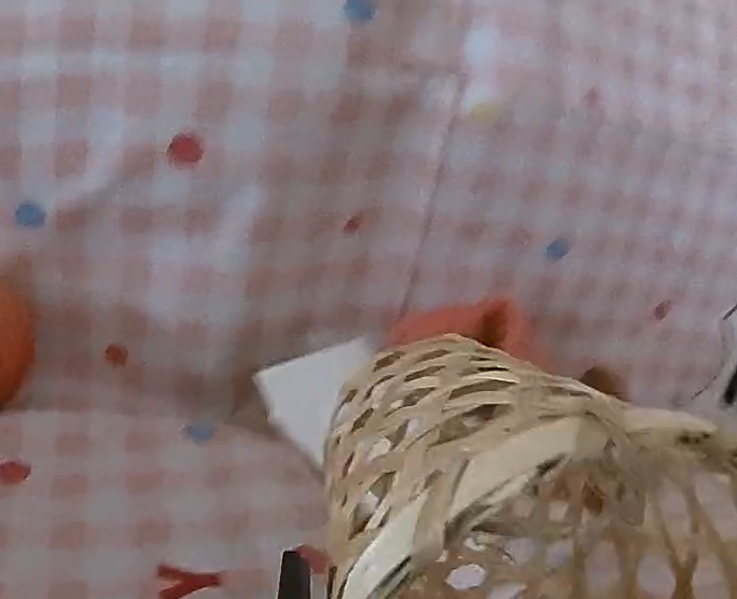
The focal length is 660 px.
If I'm looking through this camera, how far away is the point at (114, 375)?
A. 15.6 cm B. 32.7 cm
B
For this photo, is the point at (25, 513) or the point at (205, 408) closer to the camera?
A. the point at (25, 513) B. the point at (205, 408)
A
What's the depth to the point at (418, 45)?
A. 310.0 cm B. 143.7 cm C. 66.6 cm D. 30.9 cm
D
How far into the scene is the point at (171, 59), counting from the camera?
A. 26.4 cm B. 13.9 cm C. 7.3 cm D. 50.2 cm
A
Now find how far the point at (205, 408) is from the point at (539, 85).
A. 11.8 cm B. 24.9 cm C. 52.9 cm D. 112.2 cm
B
Compute the depth difference, the point at (539, 85) minus the point at (120, 423).
A. 12.7 cm B. 1.2 cm C. 5.8 cm D. 2.6 cm
C
What's the 3D distance the point at (25, 513) to the point at (171, 59)?
A. 10.1 cm B. 19.5 cm
B
